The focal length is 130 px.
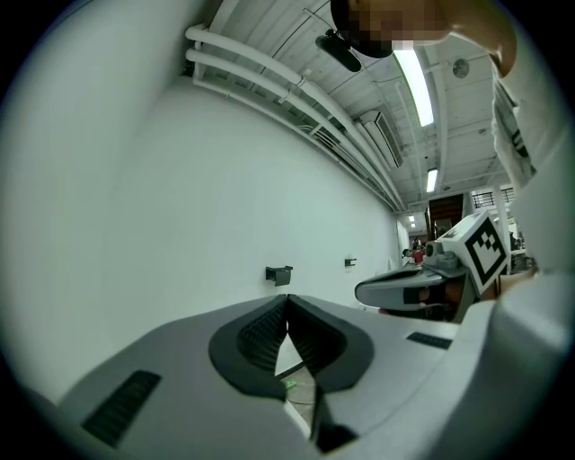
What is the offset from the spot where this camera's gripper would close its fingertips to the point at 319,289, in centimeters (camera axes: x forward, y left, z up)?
(114.0, -31.4, -54.9)

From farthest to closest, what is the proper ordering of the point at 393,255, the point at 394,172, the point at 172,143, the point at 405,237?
1. the point at 405,237
2. the point at 393,255
3. the point at 394,172
4. the point at 172,143

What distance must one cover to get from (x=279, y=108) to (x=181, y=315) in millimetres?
2120

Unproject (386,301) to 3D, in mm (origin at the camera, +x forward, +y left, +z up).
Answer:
(121, -112, -82)

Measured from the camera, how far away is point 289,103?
1.262 metres

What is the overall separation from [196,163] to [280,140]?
838 millimetres

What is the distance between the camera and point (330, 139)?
149.7 cm

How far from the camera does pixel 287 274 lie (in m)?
0.933

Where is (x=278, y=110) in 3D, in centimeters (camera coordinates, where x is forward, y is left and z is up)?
(127.5, 9.8, 135.9)

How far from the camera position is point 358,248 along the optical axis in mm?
1873

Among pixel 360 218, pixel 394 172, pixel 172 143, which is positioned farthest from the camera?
pixel 394 172

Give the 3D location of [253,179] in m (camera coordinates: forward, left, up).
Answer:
(0.979, 0.248, 0.375)

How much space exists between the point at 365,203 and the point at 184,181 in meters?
2.606

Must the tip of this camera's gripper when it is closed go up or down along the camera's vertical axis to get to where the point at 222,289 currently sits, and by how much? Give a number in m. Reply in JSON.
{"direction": "down", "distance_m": 0.323}

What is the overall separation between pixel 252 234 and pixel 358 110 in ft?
6.299

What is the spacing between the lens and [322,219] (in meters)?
1.412

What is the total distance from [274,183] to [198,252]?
2.500ft

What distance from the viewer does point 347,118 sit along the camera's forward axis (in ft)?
3.856

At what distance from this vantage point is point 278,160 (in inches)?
45.24

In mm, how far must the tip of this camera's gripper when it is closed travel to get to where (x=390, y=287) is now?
107

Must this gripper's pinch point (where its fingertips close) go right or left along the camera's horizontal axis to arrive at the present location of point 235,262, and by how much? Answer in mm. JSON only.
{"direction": "left", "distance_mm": 333}

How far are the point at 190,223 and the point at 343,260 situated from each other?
159.2cm

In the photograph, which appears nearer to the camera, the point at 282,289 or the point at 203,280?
the point at 203,280

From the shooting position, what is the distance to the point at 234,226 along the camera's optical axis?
854mm

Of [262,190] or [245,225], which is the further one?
[262,190]

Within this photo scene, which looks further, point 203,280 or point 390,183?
point 390,183

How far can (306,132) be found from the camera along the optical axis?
1.375 meters
